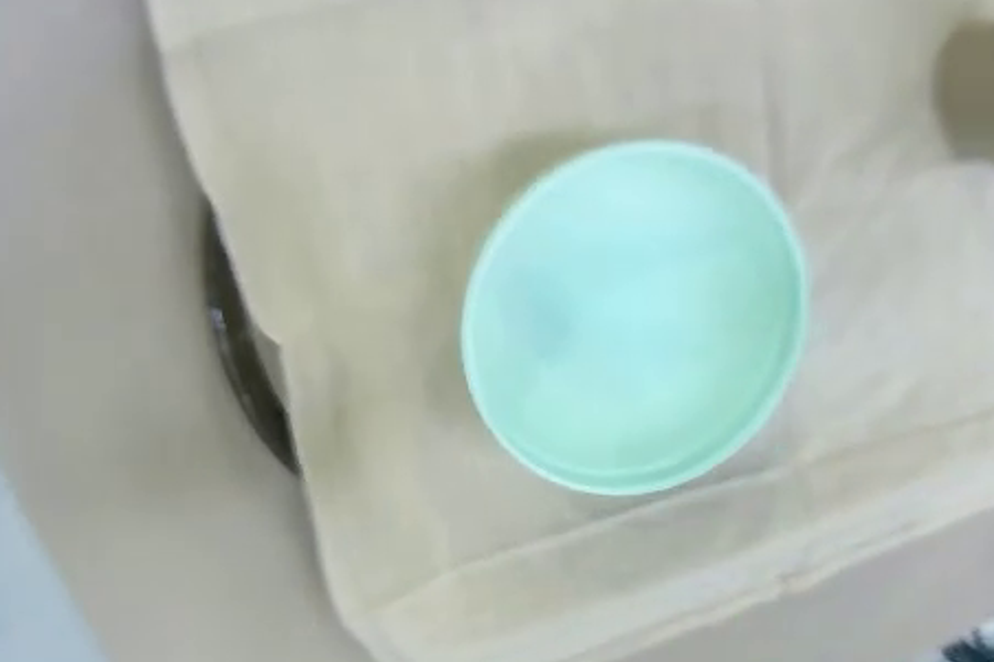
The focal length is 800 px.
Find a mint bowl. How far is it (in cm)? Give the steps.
Position in the image: (636, 315)
Opposite edges: (633, 141), (633, 495)
Size in pixels = 495 - 141 = 354 px
Real size ≈ 11.6 cm
Depth = focal length · real size / size in pixels = 800 · 11.6 / 354 = 26.2 cm
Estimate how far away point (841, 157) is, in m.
0.297
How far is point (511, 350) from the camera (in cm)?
25.8
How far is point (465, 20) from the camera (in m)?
0.234
